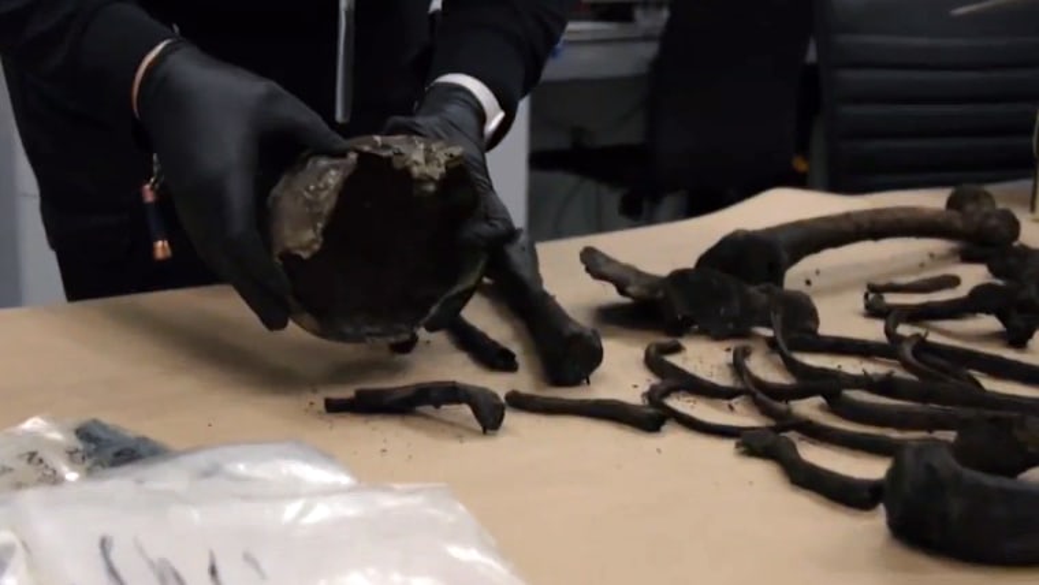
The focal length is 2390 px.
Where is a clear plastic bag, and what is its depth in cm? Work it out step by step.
Pixel: (237, 469)
Endpoints: (92, 477), (349, 472)
Size in pixels = √((349 − 92)² + (477 − 472)²) = 257 px
Real size ≈ 17.6 cm
Depth = focal length × real size / size in pixels = 2390 × 17.6 / 257 = 163.7 cm
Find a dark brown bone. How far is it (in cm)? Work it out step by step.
Pixel: (852, 230)
Endpoints: (696, 263), (1010, 213)
Size in pixels = √((1010 − 696)² + (263 − 213)²) = 318 px
Real size ≈ 31.2 cm
Depth = focal length × real size / size in pixels = 2390 × 31.2 / 318 = 234.5 cm
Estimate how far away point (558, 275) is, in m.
2.36
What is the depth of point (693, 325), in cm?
216.6
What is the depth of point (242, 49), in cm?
239.5
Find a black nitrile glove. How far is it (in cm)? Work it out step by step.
Pixel: (227, 163)
Endpoints: (192, 45), (274, 327)
Size in pixels = √((274 − 192)² + (327 − 45)²) = 294 px
Real size ≈ 24.5 cm
Depth = focal length × real size / size in pixels = 2390 × 24.5 / 294 = 199.2 cm
